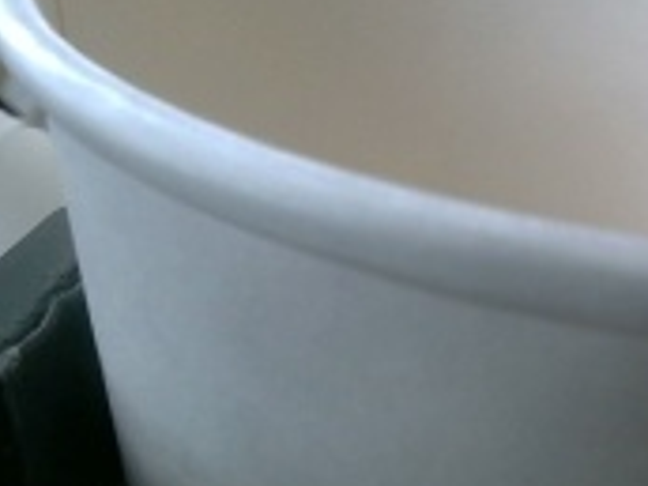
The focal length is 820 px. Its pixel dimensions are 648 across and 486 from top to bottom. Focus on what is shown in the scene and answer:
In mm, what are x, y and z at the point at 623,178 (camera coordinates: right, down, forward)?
(37, -8, 97)

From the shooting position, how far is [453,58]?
0.10 m

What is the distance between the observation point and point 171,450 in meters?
0.06

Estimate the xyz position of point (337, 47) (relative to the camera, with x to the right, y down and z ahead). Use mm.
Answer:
(2, -22, 92)

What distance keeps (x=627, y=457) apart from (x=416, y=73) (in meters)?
0.06

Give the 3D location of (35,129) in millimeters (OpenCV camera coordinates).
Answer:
(-109, -44, 328)

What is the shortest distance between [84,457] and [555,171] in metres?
0.06

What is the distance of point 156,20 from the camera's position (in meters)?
0.08

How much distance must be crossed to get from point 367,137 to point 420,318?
0.06m

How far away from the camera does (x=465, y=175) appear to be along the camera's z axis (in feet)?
0.33

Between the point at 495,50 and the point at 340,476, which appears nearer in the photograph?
the point at 340,476

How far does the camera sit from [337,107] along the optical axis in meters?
0.09

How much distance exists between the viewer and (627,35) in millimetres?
93

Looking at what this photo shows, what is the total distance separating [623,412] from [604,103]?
0.210ft

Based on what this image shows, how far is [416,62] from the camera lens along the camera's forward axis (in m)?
0.10

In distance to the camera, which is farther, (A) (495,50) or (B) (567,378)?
(A) (495,50)

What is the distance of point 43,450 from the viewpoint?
0.07 metres

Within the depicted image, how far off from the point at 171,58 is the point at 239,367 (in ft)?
0.14

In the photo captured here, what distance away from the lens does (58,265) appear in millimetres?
76

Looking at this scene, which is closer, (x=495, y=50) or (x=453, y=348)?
(x=453, y=348)
